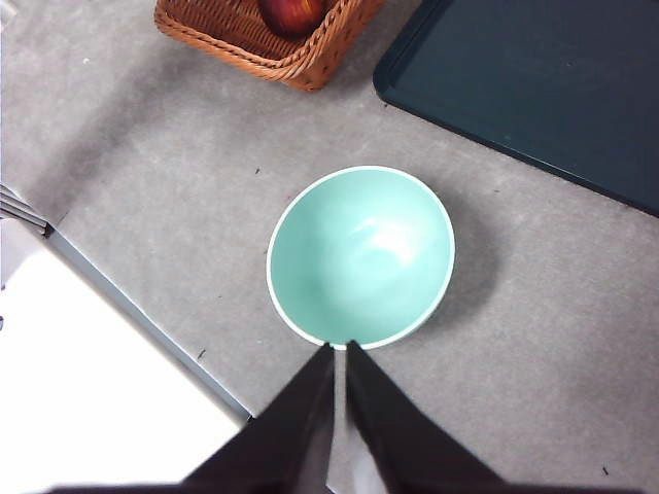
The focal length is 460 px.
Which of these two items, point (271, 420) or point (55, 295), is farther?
point (55, 295)

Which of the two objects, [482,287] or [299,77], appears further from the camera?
[299,77]

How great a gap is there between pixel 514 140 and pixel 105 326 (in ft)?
1.18

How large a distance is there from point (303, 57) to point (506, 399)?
27.4 centimetres

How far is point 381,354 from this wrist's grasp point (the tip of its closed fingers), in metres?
0.20

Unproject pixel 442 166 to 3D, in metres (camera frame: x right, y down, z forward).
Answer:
(0.079, -0.060, 0.350)

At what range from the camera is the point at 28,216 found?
1.561ft

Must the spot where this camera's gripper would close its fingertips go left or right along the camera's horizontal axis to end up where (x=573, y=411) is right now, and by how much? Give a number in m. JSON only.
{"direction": "right", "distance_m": 0.135}

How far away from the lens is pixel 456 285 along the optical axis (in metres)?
0.32

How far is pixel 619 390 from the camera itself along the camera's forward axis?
26.5cm

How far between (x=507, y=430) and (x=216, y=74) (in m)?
0.40

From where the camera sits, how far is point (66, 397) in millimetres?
384

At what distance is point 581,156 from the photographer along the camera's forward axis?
0.32 m

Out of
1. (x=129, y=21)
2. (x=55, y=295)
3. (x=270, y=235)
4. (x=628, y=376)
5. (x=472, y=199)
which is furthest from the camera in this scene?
(x=129, y=21)

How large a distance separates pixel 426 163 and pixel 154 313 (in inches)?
9.90

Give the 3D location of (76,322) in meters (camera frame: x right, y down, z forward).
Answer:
(-0.228, 0.067, 0.409)

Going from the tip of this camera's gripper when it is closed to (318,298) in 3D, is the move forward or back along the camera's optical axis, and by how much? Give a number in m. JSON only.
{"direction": "forward", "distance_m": 0.201}

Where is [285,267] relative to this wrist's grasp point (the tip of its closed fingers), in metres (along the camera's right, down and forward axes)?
(-0.036, -0.015, 0.187)

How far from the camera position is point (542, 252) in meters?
0.30

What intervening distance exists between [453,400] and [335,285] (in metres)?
0.11

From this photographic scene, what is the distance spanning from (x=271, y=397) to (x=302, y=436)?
26.7 centimetres

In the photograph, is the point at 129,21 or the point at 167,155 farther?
the point at 129,21

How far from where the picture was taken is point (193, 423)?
0.34m

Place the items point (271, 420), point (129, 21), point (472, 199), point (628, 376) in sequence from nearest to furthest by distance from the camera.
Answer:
point (271, 420) < point (628, 376) < point (472, 199) < point (129, 21)

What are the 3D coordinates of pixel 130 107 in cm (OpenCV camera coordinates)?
(-21.6, -14.4, 48.6)

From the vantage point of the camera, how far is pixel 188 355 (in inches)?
14.27

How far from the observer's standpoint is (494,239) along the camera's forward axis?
31.8cm
